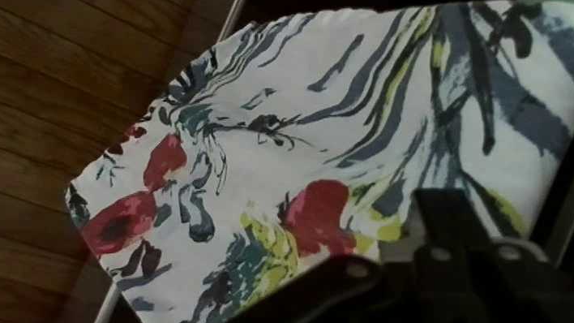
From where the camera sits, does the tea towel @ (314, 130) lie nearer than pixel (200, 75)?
Yes.
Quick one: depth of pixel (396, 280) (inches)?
Roughly 5.0 in.
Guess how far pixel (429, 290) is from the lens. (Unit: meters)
Roughly 0.107 m.
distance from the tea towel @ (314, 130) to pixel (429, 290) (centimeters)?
Roughly 17.7 cm.
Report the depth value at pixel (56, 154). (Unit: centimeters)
Roughly 86.2 cm.
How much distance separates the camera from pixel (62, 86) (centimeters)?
Roughly 84.8 cm.
